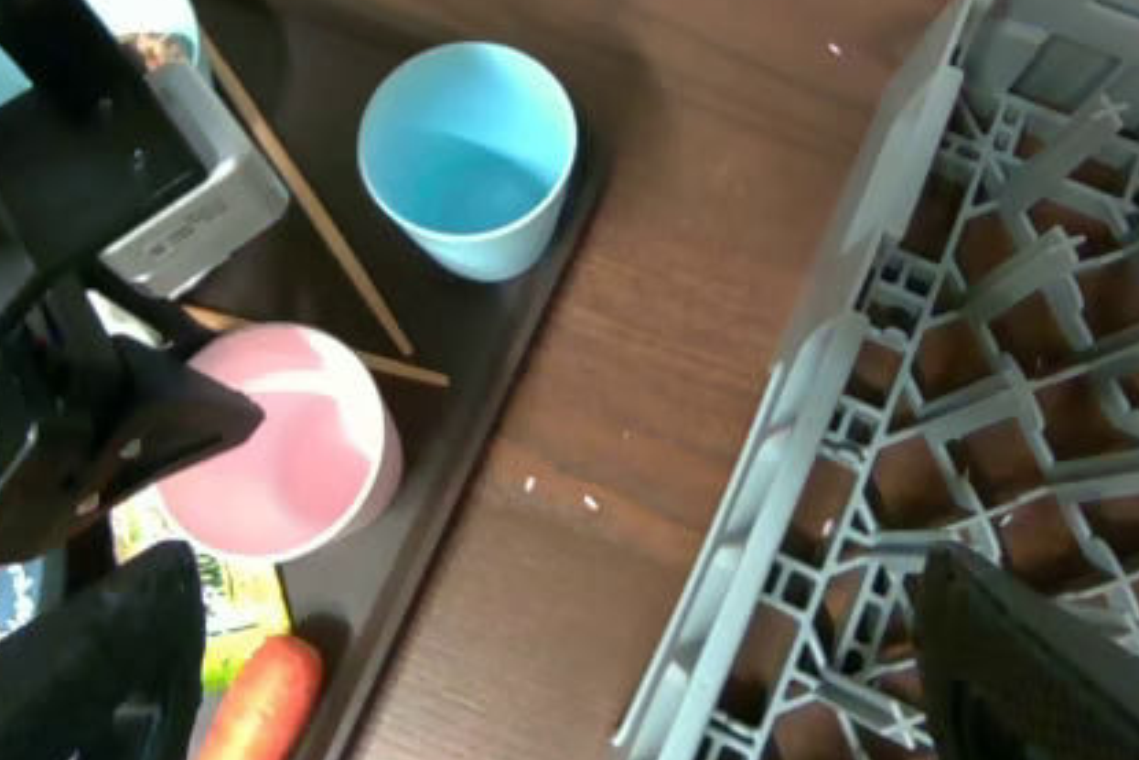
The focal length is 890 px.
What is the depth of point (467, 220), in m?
0.378
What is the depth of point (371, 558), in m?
0.354
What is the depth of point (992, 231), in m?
0.374
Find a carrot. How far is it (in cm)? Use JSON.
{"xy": [264, 709], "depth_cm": 31.6}
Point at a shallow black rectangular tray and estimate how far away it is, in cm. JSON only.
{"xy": [314, 50], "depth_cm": 42.4}
